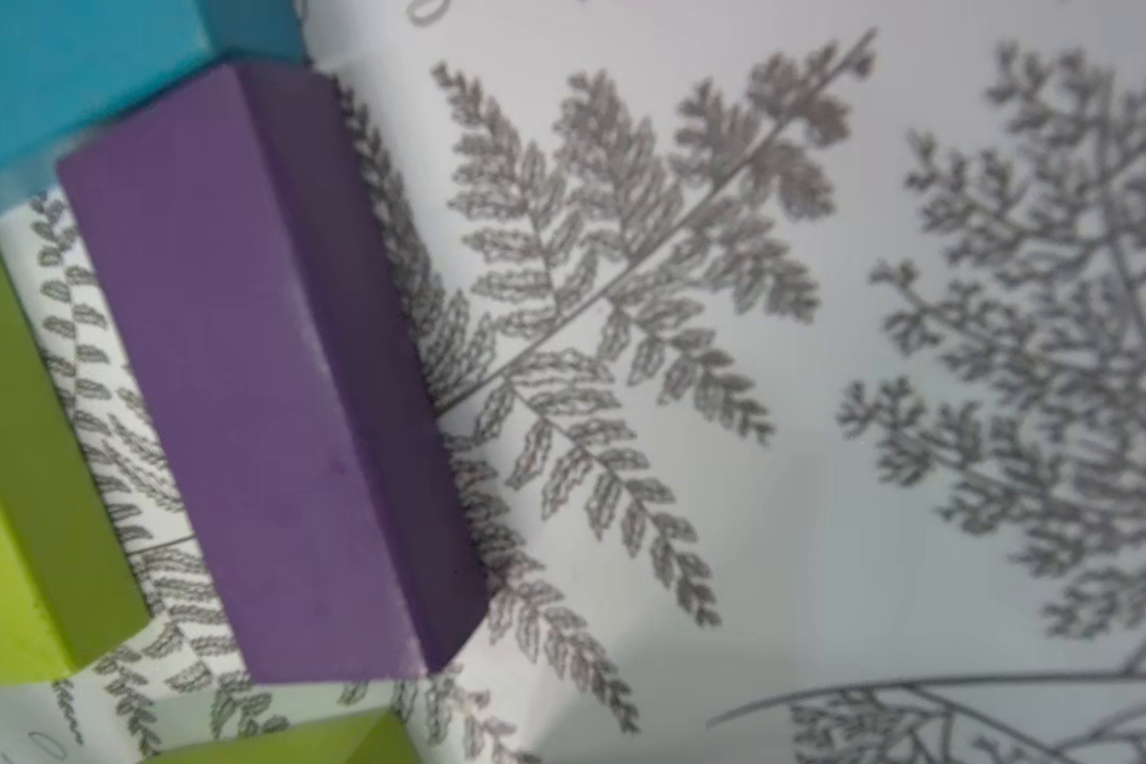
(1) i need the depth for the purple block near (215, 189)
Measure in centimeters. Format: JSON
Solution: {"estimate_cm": 6.9}
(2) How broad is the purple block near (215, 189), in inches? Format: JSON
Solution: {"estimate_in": 1.2}
